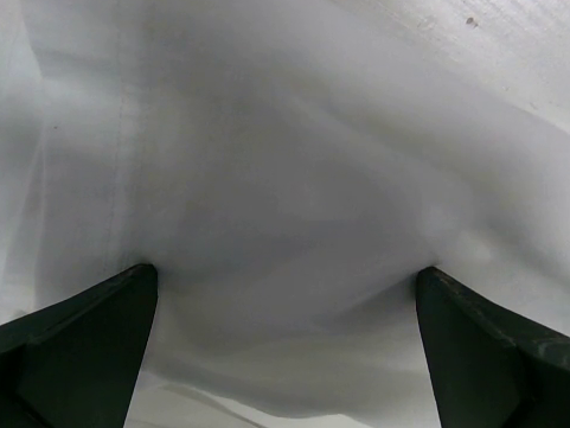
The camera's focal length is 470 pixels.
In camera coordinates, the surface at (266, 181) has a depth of 5 inches.
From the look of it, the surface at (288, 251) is 6 inches from the camera.
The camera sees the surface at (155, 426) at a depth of 8 inches.
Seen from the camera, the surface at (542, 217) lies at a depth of 5 inches.
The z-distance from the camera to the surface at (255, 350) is 6 inches.
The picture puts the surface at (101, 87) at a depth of 5 inches.
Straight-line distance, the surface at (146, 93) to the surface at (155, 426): 6 inches.
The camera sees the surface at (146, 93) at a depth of 5 inches.
